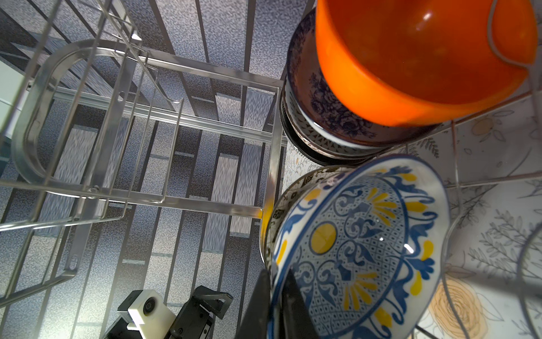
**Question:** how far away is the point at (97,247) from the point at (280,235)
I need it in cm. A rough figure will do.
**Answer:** 85

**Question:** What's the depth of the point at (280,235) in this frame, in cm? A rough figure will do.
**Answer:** 9

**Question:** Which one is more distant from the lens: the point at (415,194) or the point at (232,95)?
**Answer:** point at (232,95)

